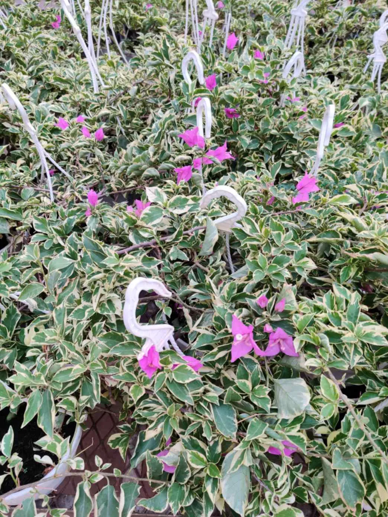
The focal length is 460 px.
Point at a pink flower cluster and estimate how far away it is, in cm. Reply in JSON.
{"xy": [250, 344], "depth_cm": 40.0}
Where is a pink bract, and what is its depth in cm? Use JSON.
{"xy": [242, 340], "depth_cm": 40.0}
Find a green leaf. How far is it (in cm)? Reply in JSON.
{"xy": [46, 413], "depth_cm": 40.2}
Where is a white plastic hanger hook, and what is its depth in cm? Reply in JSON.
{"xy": [147, 331], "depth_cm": 35.4}
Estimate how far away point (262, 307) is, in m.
0.419
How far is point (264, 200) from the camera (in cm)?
54.4
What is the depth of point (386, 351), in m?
0.427
